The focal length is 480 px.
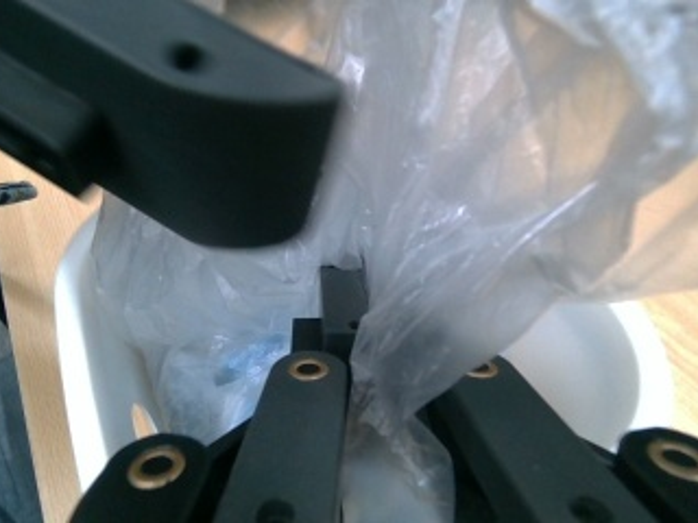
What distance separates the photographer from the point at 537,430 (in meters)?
0.06

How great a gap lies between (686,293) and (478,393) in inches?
12.31

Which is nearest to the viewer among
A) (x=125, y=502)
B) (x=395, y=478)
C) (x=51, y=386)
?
(x=125, y=502)

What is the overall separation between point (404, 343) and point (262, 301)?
0.09 metres

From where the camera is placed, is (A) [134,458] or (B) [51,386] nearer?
(A) [134,458]

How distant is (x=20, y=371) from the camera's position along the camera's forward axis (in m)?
0.27

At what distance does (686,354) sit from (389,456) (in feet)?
0.94

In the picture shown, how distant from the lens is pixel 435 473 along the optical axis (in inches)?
2.70

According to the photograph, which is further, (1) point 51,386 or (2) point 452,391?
(1) point 51,386

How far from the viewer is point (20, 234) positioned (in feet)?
1.09

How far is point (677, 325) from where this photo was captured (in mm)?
296

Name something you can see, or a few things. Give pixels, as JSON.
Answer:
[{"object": "bin", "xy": [86, 349]}, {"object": "bag", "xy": [474, 164]}]

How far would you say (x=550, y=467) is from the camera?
54 mm

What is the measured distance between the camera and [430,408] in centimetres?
7.6

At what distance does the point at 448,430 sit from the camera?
6.8 cm

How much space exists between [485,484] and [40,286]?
333 millimetres

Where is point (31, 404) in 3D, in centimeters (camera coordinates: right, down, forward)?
(-17.8, 8.0, 25.5)

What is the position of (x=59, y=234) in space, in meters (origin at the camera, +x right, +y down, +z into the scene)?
(-0.210, -0.020, 0.332)
